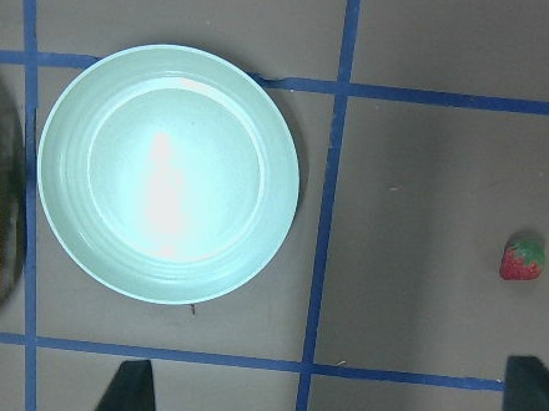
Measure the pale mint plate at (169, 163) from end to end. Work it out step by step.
True size ~ 19.4 cm
Edge pixels: (39, 174), (298, 174)
Size in the image = 298 - 39 = 259 px
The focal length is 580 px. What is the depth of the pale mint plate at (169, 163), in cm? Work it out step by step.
Distance = focal length * true size / size in the image = 580 * 19.4 / 259 = 43.4 cm
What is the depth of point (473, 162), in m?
0.456
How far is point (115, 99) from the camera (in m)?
0.436
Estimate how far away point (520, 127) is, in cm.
44.9
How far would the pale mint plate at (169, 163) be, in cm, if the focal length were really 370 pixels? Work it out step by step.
Distance = focal length * true size / size in the image = 370 * 19.4 / 259 = 27.7 cm
